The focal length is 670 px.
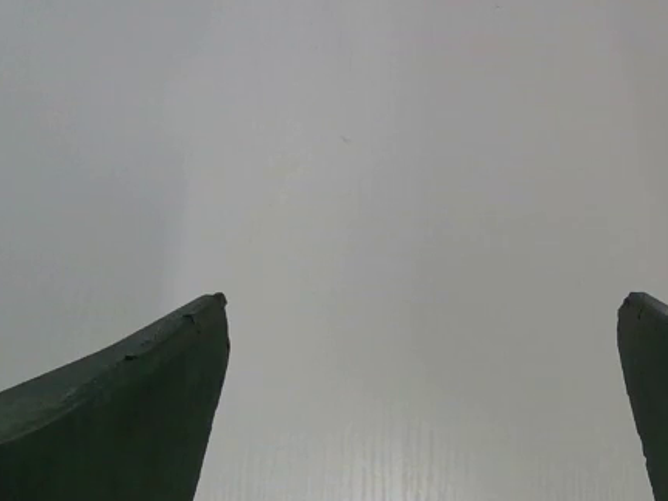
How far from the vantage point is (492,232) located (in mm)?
360

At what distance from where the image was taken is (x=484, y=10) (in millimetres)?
406

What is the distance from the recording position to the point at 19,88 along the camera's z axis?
0.31 meters

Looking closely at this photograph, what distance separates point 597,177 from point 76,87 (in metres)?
0.29

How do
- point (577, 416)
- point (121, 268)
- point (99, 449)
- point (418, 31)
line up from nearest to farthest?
point (99, 449) < point (121, 268) < point (577, 416) < point (418, 31)

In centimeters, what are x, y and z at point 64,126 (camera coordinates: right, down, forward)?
(-11.6, -5.5, 30.7)

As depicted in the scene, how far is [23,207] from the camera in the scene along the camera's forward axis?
11.54 inches

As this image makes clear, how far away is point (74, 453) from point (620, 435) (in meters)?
0.33

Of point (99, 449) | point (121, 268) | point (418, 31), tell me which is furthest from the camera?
point (418, 31)

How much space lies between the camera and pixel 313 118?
34.6 centimetres

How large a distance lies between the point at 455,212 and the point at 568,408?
12.1 cm

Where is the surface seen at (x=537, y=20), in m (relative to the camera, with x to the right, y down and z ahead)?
(0.133, -0.151, 0.418)

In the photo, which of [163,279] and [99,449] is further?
[163,279]

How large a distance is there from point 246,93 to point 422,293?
133 mm

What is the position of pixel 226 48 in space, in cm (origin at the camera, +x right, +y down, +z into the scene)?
(-5.3, -10.2, 34.3)

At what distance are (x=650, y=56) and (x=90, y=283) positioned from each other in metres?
0.39

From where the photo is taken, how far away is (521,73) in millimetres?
401

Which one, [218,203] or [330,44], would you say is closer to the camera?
[218,203]

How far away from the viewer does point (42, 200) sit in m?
0.30

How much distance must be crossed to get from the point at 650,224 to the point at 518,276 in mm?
111

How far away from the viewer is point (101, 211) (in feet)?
0.99

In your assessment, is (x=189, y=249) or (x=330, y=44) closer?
(x=189, y=249)

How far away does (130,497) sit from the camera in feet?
0.35
